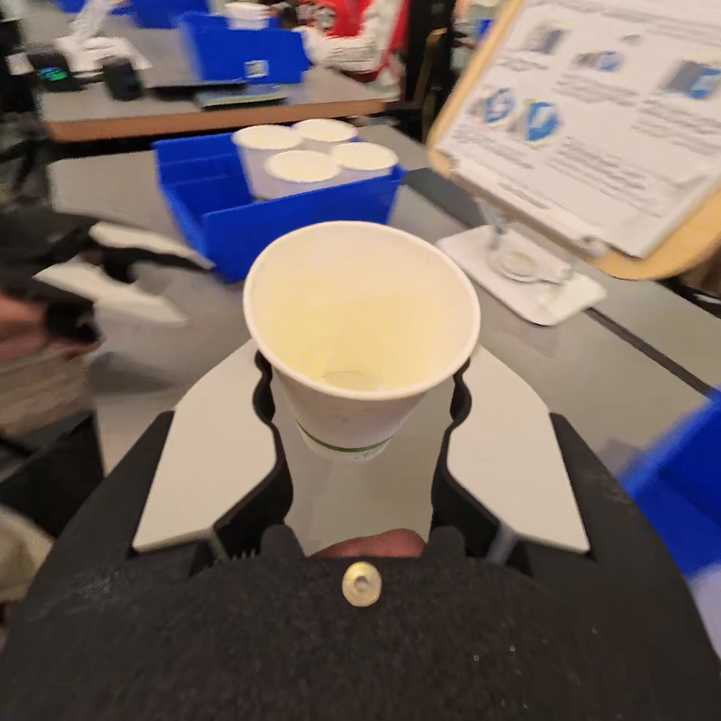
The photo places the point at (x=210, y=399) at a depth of 92 millimeters.
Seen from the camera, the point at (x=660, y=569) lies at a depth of 54 millimeters.
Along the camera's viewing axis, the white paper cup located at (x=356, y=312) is 166 millimeters out.
